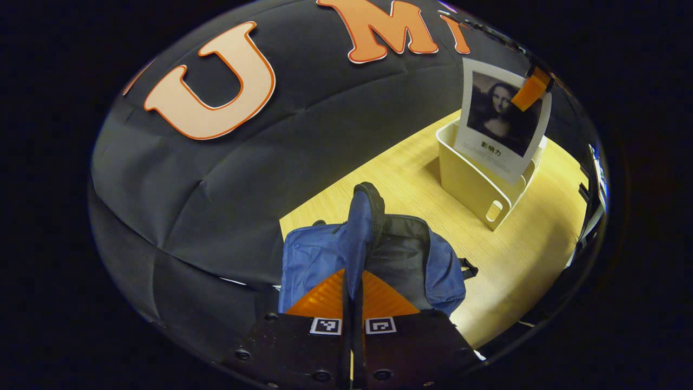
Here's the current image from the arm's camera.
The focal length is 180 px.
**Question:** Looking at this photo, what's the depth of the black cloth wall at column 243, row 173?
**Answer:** ~44.7 centimeters

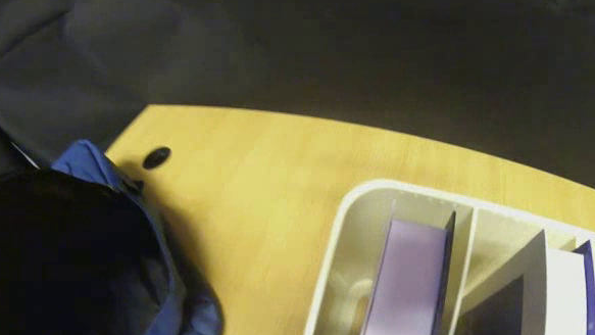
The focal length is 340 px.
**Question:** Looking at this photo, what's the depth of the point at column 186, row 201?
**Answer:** ~48.1 centimeters

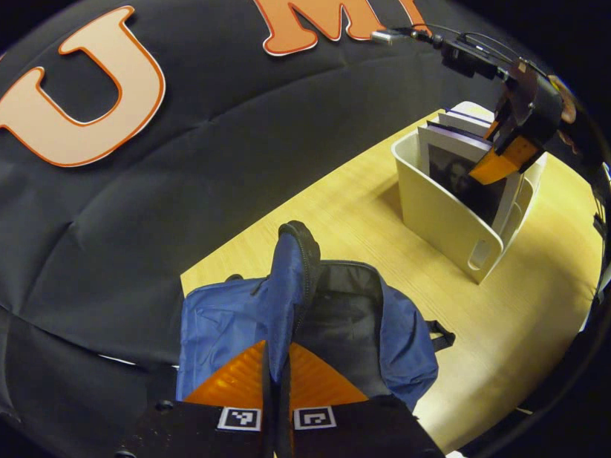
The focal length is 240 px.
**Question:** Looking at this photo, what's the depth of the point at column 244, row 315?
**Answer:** ~35.9 centimeters

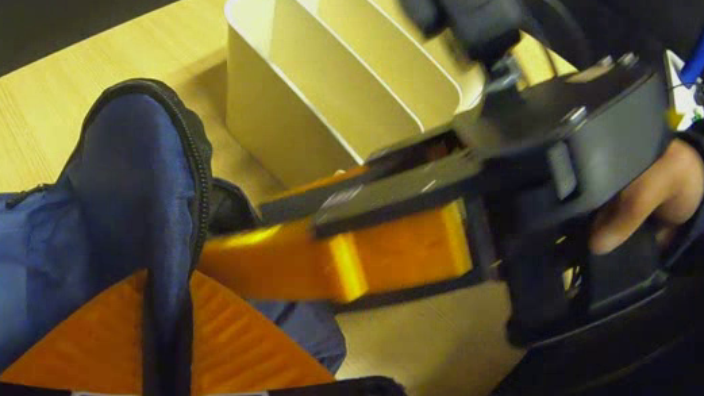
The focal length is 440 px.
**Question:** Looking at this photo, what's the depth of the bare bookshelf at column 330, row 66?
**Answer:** ~43.3 centimeters

